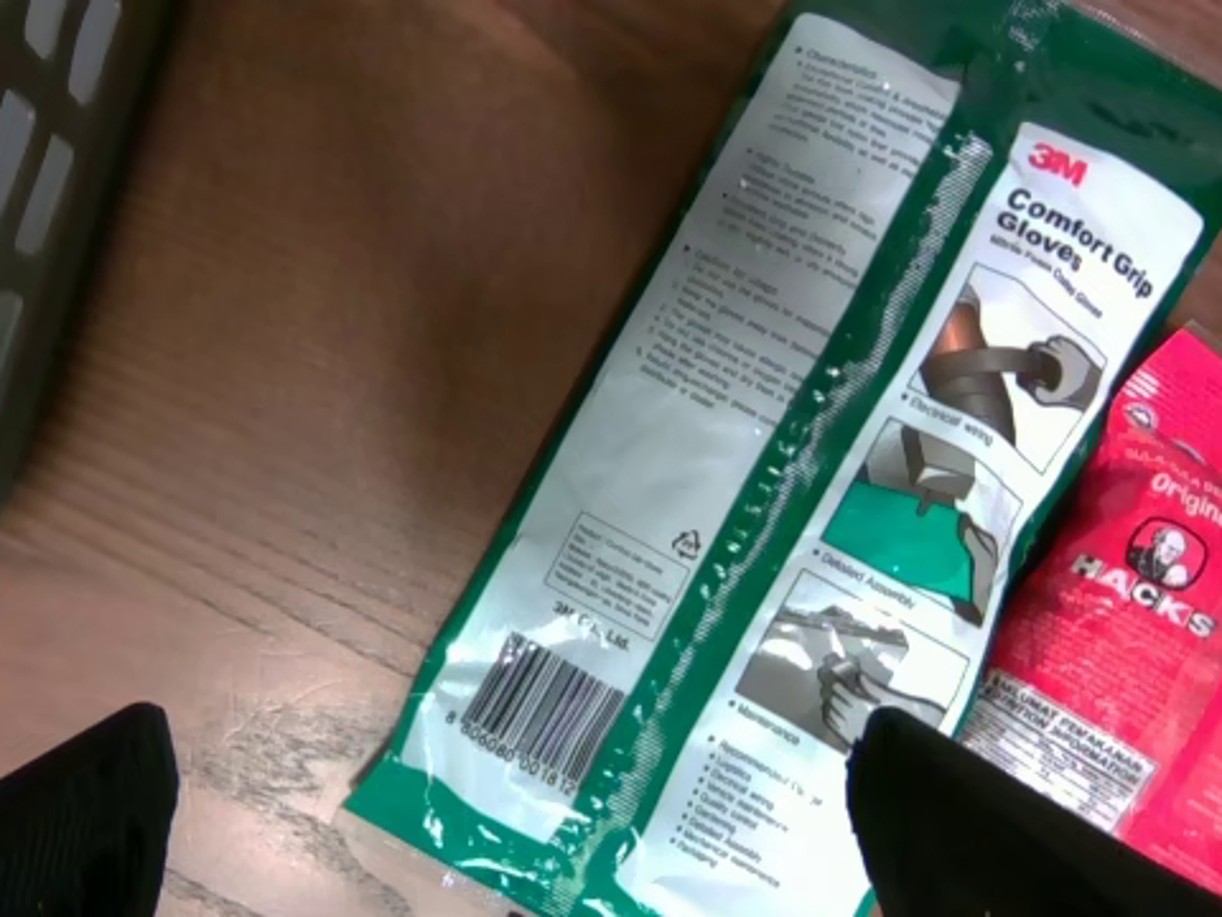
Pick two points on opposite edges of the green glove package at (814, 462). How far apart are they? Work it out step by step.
Real size ≈ 12.6 cm
Endpoints: (605, 346), (1012, 572)
Size in the image = √((1012 - 605)² + (572 - 346)²) = 466 px
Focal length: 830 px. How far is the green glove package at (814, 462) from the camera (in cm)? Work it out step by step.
Depth = focal length · real size / size in the image = 830 · 12.6 / 466 = 22.4 cm
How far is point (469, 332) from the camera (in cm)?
23.5
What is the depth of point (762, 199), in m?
0.227
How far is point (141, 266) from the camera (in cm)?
23.1
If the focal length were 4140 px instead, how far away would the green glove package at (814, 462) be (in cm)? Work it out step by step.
Depth = focal length · real size / size in the image = 4140 · 12.6 / 466 = 111.9 cm
